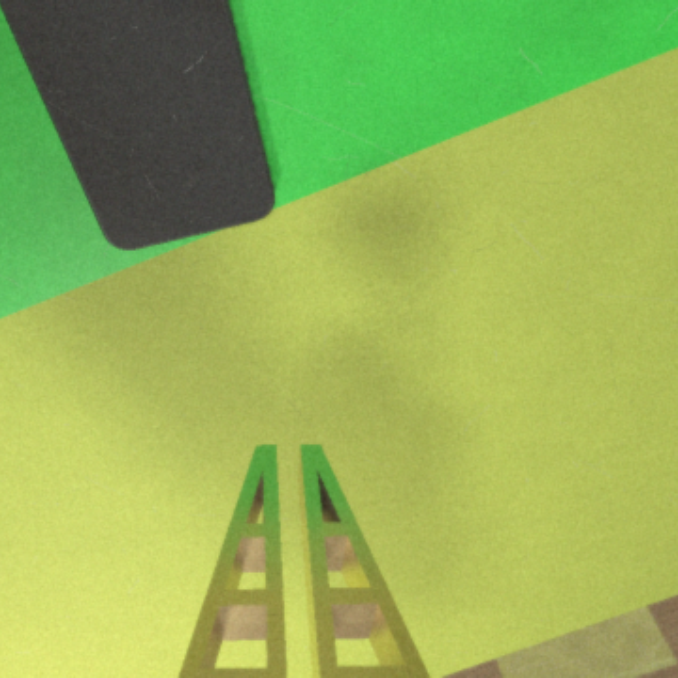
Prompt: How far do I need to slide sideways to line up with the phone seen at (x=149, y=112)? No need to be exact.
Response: left by 45 mm

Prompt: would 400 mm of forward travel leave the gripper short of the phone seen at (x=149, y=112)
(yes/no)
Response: no

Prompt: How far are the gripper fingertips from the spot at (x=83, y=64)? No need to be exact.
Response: 180 mm

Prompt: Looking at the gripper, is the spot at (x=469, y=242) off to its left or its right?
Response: right

